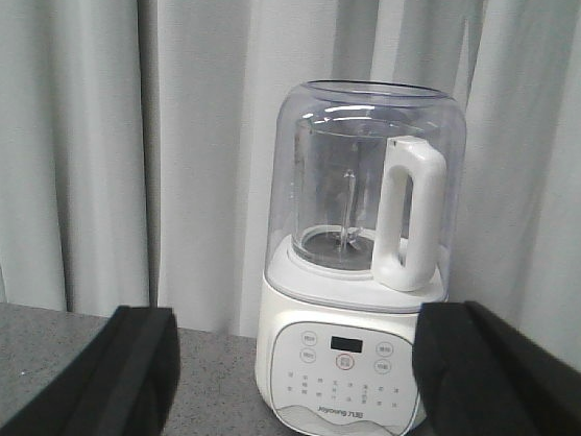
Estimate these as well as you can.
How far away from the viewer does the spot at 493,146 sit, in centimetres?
Looks like 60.6 centimetres.
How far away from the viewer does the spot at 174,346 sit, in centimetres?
Looks like 10.7 centimetres.
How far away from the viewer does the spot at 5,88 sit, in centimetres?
Looks like 67.1 centimetres.
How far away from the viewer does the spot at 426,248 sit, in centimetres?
Looks like 48.8 centimetres.
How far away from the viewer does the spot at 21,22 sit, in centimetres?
Looks like 65.1 centimetres.
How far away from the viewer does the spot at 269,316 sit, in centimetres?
Looks like 53.2 centimetres.
